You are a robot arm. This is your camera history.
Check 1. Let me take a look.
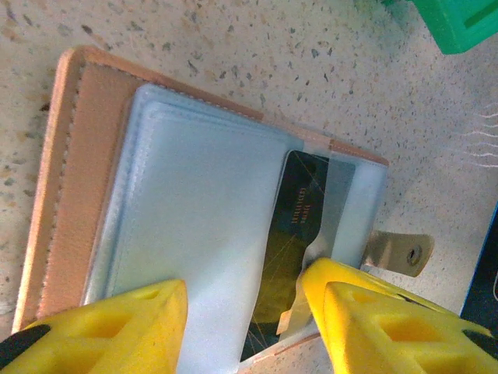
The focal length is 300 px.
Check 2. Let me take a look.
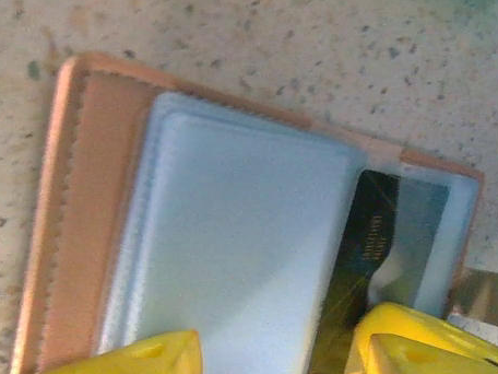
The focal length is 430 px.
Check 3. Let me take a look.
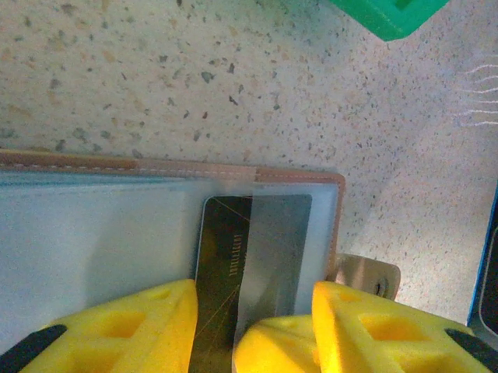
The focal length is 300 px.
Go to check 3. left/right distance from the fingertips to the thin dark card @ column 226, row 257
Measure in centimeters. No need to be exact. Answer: 1 centimetre to the left.
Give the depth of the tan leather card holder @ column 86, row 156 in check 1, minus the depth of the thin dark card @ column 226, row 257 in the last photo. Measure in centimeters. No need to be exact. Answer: -3 centimetres.
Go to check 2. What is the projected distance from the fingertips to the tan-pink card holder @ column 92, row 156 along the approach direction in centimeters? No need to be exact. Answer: Approximately 1 centimetre.
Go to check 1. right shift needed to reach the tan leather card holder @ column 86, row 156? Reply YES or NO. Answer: NO.
